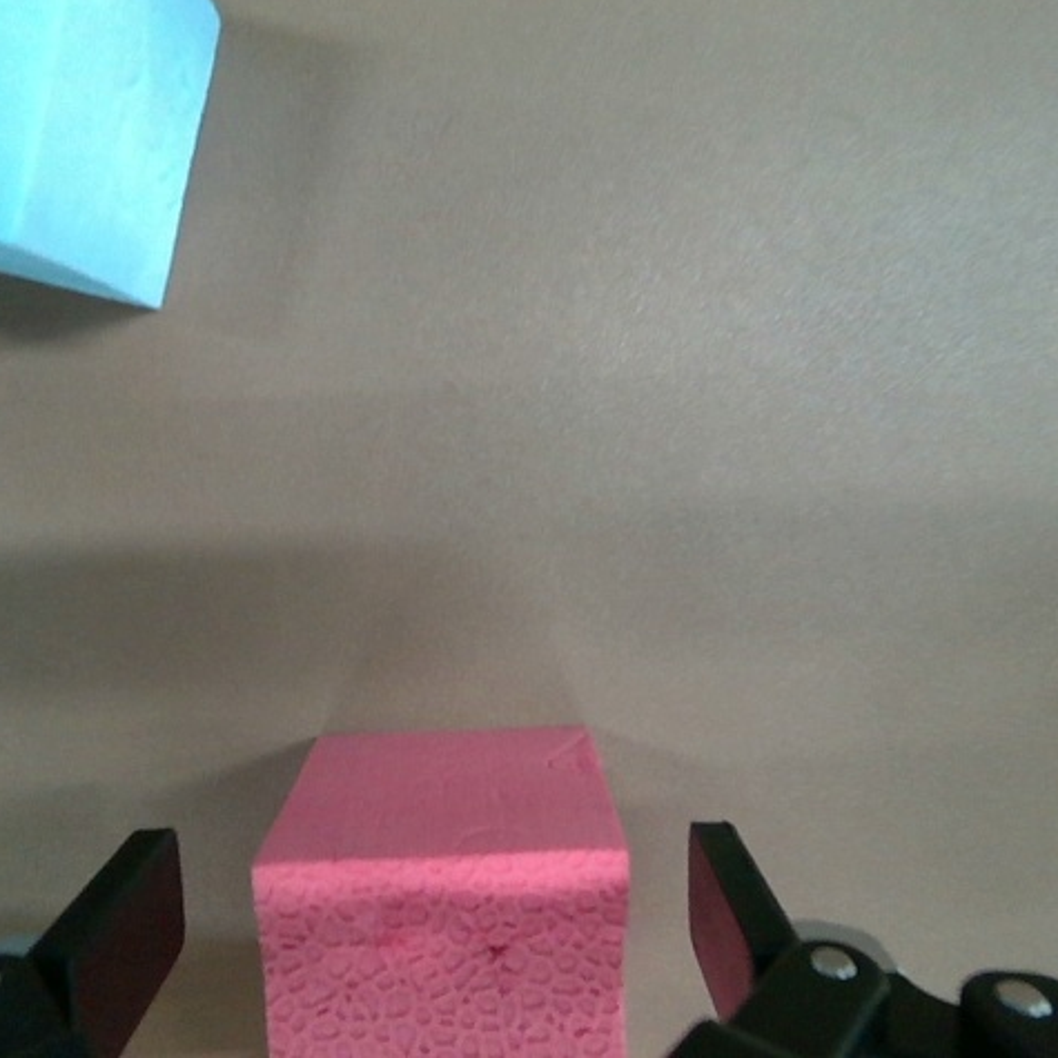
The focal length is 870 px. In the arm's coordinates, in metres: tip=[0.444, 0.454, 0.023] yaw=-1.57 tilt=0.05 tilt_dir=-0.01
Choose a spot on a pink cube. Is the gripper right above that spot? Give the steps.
Pink cube: at (444, 905)
Where the gripper would land: (436, 840)
Gap right in the image ~ 0.003 m
Gap up in the image ~ 0.005 m, after correcting for the viewing angle (in raw pixels, the point is below the landing spot)
Image right, in the arm's axes = (cos(yaw), sin(yaw)) = (cos(-1.57), sin(-1.57)) = (0.001, -1.000)
Image up, in the arm's axes = (-sin(yaw), cos(yaw)) = (1.000, 0.001)
Move = gap right * image right + gap up * image up = 0.003 * (0.001, -1.000) + 0.005 * (1.000, 0.001) = (0.005, -0.003) m
Target = tip + move = (0.444, 0.454) + (0.005, -0.003) = (0.449, 0.451) m
Length of the move = sqrt(0.005**2 + (-0.003)**2) = 0.006 m
Lined up (within 0.02 m)? 0.006 < 0.02, so yes
